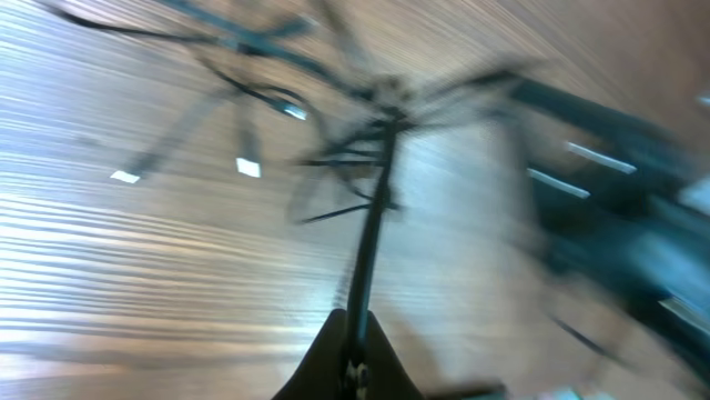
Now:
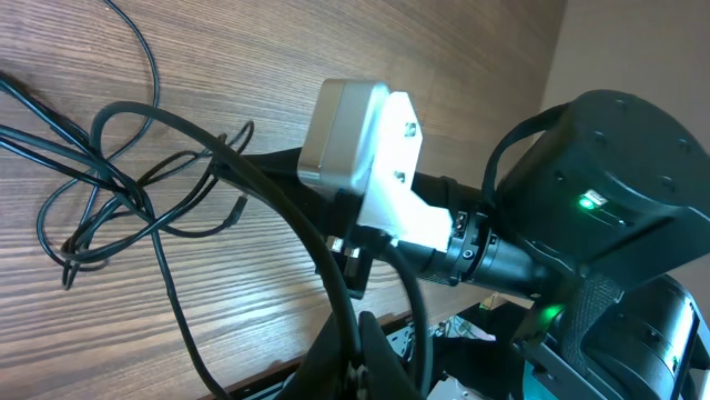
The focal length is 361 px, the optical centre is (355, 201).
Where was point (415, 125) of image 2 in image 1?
moved
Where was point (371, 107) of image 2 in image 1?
moved
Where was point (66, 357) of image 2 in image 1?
[192, 342]
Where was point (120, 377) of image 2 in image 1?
[227, 372]
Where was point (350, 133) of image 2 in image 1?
moved
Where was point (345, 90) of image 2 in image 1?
moved
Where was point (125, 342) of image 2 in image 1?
[239, 342]
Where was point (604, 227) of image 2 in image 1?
moved
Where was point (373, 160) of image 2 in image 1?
moved
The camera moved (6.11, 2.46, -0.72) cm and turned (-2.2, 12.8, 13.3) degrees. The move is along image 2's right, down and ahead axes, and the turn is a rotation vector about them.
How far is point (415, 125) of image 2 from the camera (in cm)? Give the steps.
Same point in image 1: it moved, so can't triangulate
Depth by eye ~ 14.0 cm
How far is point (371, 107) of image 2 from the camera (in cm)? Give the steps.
Same point in image 1: it moved, so can't triangulate
Depth by eye ~ 12.0 cm
